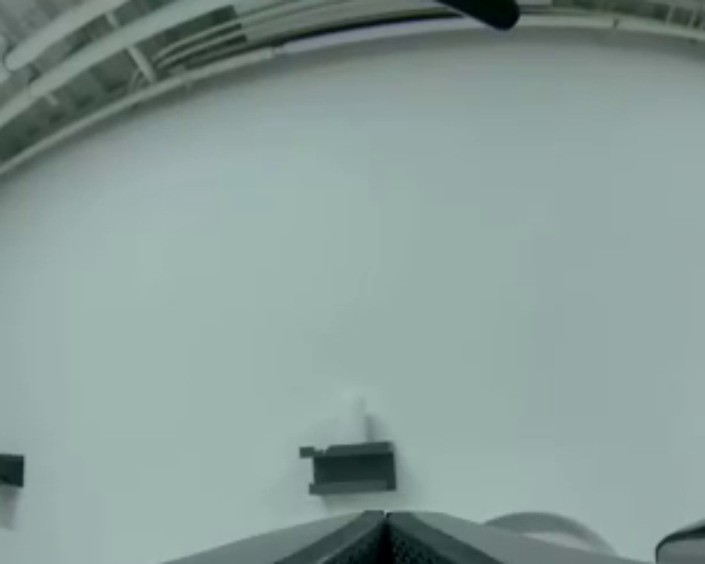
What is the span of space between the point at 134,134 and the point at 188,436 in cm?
127.3

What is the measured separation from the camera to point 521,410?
62.6 centimetres

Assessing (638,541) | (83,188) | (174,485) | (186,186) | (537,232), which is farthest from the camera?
(83,188)

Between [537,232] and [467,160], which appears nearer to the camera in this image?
[537,232]

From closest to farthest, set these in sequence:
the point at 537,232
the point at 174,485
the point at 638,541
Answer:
the point at 638,541, the point at 174,485, the point at 537,232

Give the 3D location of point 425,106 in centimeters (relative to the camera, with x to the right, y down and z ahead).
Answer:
(22.3, -56.8, 108.7)

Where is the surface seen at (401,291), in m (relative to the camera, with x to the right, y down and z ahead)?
(0.111, 0.020, 0.796)

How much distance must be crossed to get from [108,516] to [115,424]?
0.229 meters

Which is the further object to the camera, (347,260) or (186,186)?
(186,186)

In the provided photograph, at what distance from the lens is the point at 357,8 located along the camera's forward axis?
1.243 meters

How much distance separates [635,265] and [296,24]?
56.87 inches

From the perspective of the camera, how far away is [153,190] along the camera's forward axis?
1136 mm

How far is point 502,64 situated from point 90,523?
190.2 cm

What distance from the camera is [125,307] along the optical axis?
0.927 metres

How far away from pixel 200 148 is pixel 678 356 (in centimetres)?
152.0

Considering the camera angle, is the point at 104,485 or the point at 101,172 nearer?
the point at 104,485

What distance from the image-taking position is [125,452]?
0.730m

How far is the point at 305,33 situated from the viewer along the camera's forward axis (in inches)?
52.15

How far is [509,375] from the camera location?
0.663m

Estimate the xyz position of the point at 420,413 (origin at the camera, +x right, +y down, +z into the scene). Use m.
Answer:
(0.135, 0.260, 0.663)

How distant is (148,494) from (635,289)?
4.086 feet

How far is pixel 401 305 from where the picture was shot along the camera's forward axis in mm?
779

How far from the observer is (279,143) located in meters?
1.112
